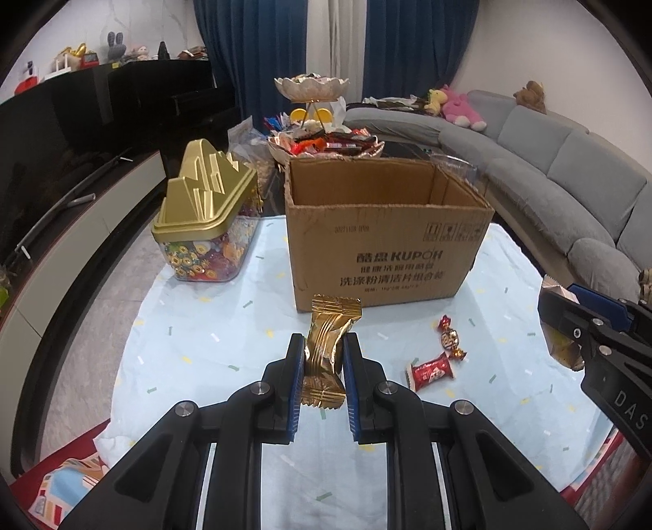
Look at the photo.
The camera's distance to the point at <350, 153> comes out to 505 millimetres.
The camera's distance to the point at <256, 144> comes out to 574 millimetres.
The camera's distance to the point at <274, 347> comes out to 281 millimetres.
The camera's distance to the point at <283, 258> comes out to 394 millimetres.
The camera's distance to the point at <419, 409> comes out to 66 millimetres.
